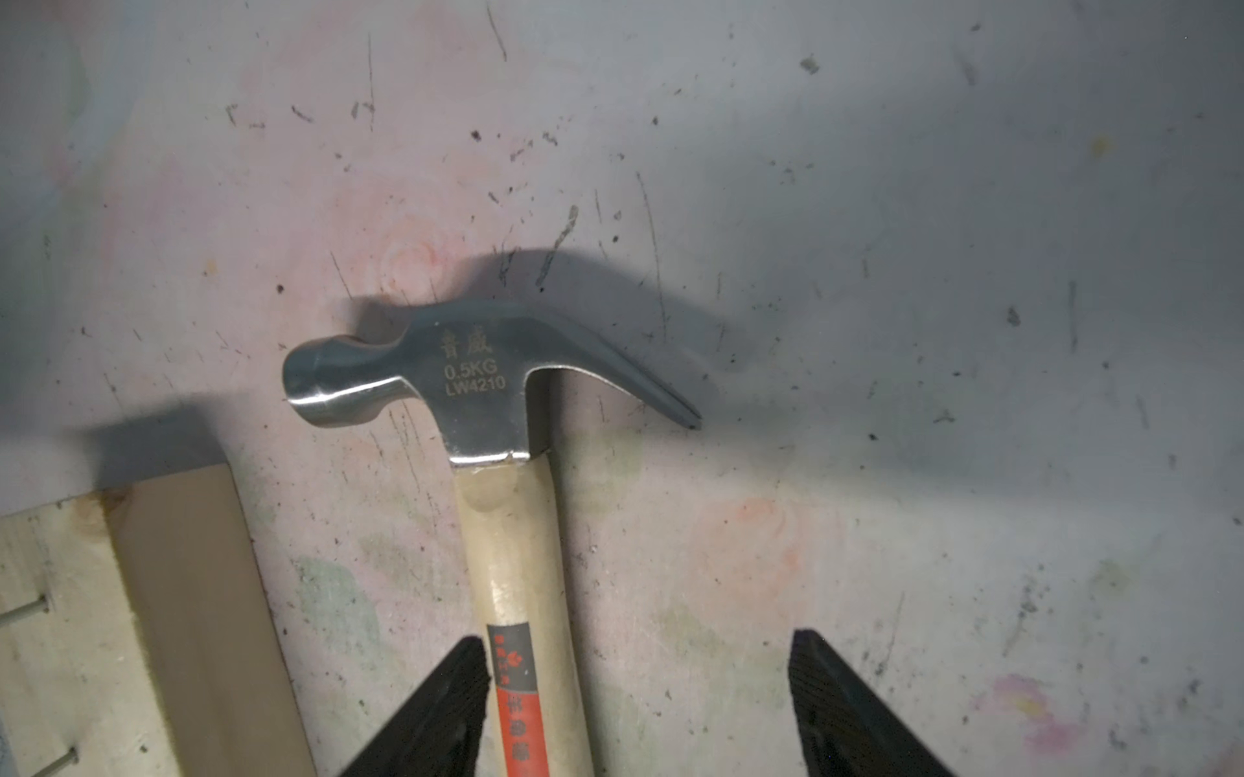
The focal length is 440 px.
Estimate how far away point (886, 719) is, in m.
0.07
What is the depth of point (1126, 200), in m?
0.12
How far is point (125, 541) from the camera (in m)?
0.15
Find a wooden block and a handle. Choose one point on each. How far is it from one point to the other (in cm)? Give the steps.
Wooden block: pixel (144, 675), depth ≈ 14.6 cm
Handle: pixel (507, 508), depth ≈ 13.9 cm
Gap across the image ≈ 13.5 cm
Depth gap = 14.6 - 13.9 = 0.7 cm
Straight-line distance = sqrt(gap across the image^2 + depth gap^2) = sqrt(13.5^2 + 0.7^2) = 13.5 cm
